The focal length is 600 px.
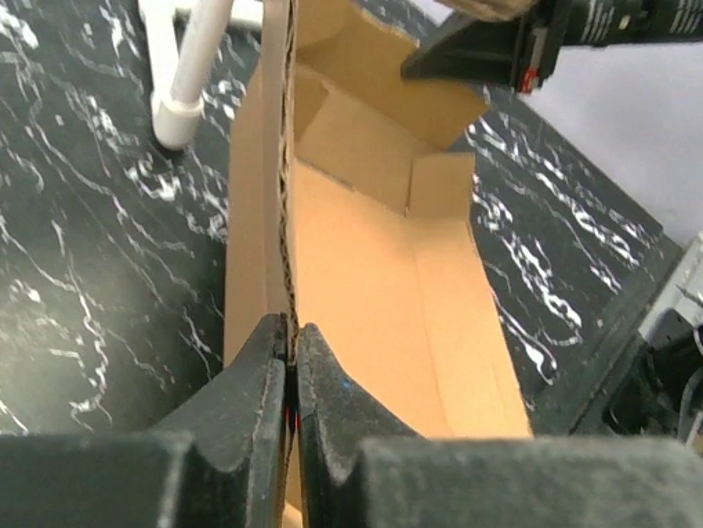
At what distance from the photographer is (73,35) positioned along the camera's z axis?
20.07 inches

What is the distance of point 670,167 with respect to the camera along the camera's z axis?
0.78 m

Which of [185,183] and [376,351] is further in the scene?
[185,183]

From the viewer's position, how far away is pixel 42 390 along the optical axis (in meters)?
0.33

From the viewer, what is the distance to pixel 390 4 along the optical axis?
808 millimetres

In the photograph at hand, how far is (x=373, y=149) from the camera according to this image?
1.595 ft

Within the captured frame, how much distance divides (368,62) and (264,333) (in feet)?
1.19

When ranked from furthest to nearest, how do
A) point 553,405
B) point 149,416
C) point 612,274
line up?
1. point 612,274
2. point 553,405
3. point 149,416

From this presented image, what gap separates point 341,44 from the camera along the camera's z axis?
434 millimetres

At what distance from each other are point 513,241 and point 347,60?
0.887ft

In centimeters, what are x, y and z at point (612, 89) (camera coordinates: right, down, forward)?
(32.5, -21.9, 77.2)

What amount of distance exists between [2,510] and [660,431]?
60.4cm

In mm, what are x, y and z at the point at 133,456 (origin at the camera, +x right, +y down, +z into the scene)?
(-12, 11, 32)

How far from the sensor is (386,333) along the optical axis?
0.42 meters

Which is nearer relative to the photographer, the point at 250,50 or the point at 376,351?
the point at 376,351

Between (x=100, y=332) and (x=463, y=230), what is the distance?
292mm

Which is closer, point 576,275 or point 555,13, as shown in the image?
point 555,13

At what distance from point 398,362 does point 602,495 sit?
383 mm

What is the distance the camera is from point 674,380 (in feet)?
1.84

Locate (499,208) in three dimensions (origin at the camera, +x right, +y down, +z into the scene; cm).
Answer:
(15.3, -5.9, 64.0)

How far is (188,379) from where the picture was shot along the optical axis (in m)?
0.38

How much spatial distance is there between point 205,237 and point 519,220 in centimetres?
34.9

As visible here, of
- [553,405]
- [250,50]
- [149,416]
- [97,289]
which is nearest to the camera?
[149,416]
